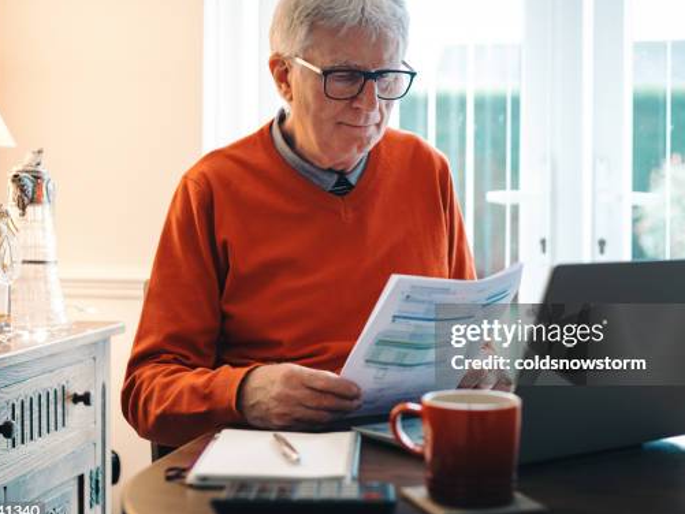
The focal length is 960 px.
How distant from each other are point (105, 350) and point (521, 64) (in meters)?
1.51

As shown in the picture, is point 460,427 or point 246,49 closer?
point 460,427

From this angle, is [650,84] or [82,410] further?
[650,84]

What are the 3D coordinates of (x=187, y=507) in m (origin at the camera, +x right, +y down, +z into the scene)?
(-0.13, 0.22, 0.82)

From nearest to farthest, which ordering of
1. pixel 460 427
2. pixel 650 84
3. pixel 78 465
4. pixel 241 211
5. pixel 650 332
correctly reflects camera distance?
1. pixel 460 427
2. pixel 650 332
3. pixel 241 211
4. pixel 78 465
5. pixel 650 84

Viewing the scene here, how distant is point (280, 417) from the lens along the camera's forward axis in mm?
1159

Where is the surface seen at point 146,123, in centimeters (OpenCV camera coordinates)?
(-58, -40, 284)

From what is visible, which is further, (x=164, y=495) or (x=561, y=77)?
(x=561, y=77)

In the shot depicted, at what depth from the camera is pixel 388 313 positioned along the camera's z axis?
1095 mm

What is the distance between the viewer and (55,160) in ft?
9.60

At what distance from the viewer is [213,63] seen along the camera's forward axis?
286cm

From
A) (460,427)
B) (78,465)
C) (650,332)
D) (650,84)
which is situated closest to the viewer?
(460,427)

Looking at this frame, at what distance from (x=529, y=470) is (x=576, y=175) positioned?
200cm

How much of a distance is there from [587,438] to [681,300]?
176 mm

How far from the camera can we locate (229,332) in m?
1.52

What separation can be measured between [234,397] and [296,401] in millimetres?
117

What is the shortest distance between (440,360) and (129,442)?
6.02 feet

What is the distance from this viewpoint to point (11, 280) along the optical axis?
1.91 meters

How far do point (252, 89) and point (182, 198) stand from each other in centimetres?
154

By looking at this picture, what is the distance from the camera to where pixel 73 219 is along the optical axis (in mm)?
2907

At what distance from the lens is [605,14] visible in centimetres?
281

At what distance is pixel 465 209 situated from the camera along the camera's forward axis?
2.94 m

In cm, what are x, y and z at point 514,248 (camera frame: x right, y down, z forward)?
(53, -3, 291)
